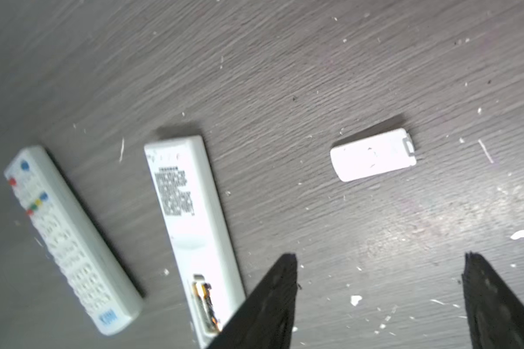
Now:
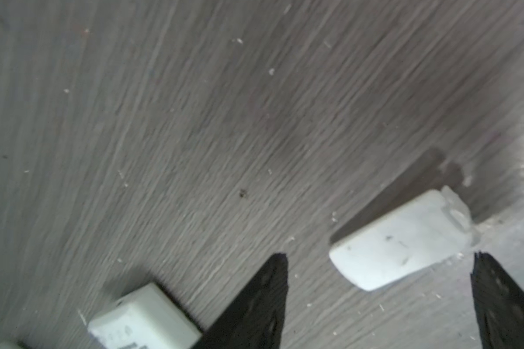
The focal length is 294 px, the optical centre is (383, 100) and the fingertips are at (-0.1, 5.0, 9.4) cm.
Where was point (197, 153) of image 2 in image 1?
[279, 65]
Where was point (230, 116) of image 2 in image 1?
[310, 53]
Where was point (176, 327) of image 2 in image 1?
[204, 170]
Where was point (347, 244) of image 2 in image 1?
[344, 147]
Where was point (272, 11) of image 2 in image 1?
[359, 13]
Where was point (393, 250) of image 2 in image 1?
[368, 156]
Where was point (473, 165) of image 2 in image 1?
[424, 127]
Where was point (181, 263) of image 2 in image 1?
[228, 129]
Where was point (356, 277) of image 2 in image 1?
[341, 168]
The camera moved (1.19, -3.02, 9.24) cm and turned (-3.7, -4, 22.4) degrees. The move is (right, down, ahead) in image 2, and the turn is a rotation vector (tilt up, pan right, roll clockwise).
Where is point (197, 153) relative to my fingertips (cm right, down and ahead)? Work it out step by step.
Match in image 1: (279, 65)
Lens distortion: small
With the camera's turn undone = (279, 65) rotated by (3.7, 4, -22.4) degrees = (292, 85)
Shift in x = 292 - 197 = 95 px
Pixels from centre = 292 - 383 = -91 px
Depth = (focal length · move right - pixels from centre · move ahead) / shift = (294 · 1.19 - (-91) · 9.24) / 95 = (349.86 - (-840.84)) / 95 = 1190.7 / 95 = 12.5 cm
Right of the camera ≈ -7.9 cm
Down from the camera ≈ 2.1 cm
Offset = (right, down, depth) - fingertips = (-7.9, 2.1, 12.5) - (-0.1, 5.0, 9.4) = (-7.8, -2.9, 3.1) cm
If I closed now, would that point be between the fingertips? no
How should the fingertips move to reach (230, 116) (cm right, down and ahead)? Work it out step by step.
Match in image 1: (310, 53)
Lens distortion: small
With the camera's turn undone = (310, 53) rotated by (3.7, 4, -22.4) degrees = (315, 62)
Shift in x = 315 - 230 = 85 px
Pixels from centre = 315 - 383 = -68 px
Depth = (focal length · move right - pixels from centre · move ahead) / shift = (294 · 1.19 - (-68) · 9.24) / 85 = (349.86 - (-628.32)) / 85 = 978.18 / 85 = 11.5 cm
Right of the camera = (x - centre x) · depth / focal length = (230 - 383) · 11.5 / 294 = -6.0 cm
Down from the camera = (y - centre y) · depth / focal length = (116 - 100) · 11.5 / 294 = 0.6 cm
Offset = (right, down, depth) - fingertips = (-6.0, 0.6, 11.5) - (-0.1, 5.0, 9.4) = (-5.9, -4.4, 2.1) cm
If I closed now, would that point be between the fingertips? no
